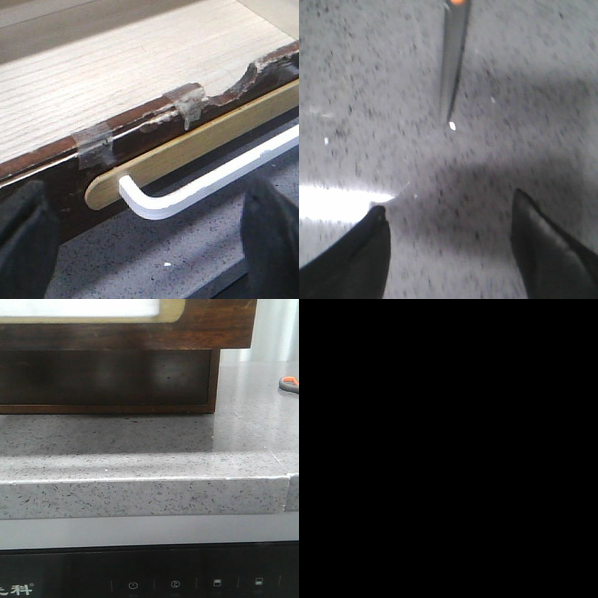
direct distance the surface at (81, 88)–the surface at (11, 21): 4.5 inches.
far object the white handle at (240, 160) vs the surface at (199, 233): The surface at (199, 233).
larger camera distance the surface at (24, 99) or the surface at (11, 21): The surface at (11, 21).
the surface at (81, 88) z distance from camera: 13.7 inches.
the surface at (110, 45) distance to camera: 15.2 inches.
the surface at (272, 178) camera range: 17.3 inches.
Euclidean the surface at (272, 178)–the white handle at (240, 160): 7.6 inches.
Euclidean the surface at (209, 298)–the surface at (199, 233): 2.1 inches.
